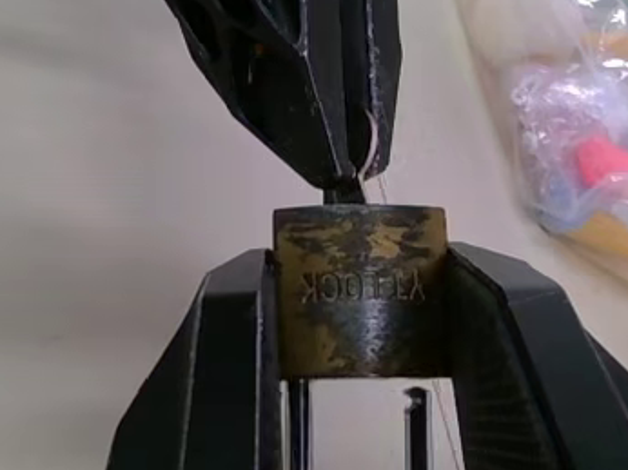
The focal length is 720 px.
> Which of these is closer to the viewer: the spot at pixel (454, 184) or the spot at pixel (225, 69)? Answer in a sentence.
Between the spot at pixel (454, 184) and the spot at pixel (225, 69), the one closer to the camera is the spot at pixel (225, 69).
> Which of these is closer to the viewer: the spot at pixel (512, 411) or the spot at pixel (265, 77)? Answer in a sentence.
Between the spot at pixel (512, 411) and the spot at pixel (265, 77), the one closer to the camera is the spot at pixel (512, 411).
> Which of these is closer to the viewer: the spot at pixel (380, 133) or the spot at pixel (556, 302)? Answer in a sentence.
Between the spot at pixel (380, 133) and the spot at pixel (556, 302), the one closer to the camera is the spot at pixel (556, 302).
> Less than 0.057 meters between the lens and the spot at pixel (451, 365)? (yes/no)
no
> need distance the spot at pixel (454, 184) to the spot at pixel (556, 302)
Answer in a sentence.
The segment joining the spot at pixel (454, 184) and the spot at pixel (556, 302) has a length of 0.305 meters.
